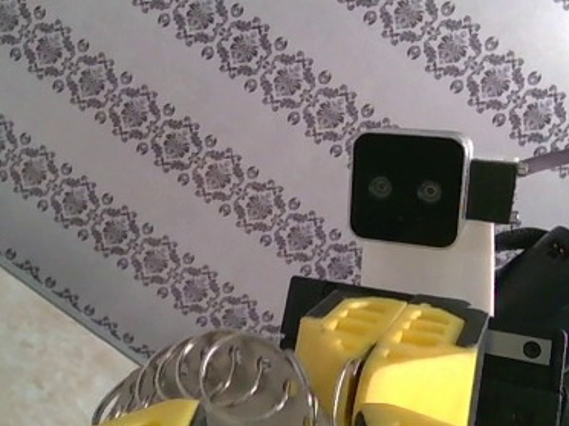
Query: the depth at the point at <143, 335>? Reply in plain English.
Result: That's 75.2 cm.
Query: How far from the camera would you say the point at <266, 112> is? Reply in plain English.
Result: 67.4 cm from the camera.
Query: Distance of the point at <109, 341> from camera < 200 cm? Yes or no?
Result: yes
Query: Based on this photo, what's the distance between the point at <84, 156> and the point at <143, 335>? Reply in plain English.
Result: The distance is about 23.2 cm.
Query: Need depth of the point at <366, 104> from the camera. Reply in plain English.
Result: Around 66.4 cm.
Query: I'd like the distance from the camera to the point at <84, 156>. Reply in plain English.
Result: 70.2 cm from the camera.
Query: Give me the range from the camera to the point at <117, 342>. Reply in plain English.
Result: 70.4 cm from the camera.
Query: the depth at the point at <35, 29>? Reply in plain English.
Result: Close to 67.0 cm.
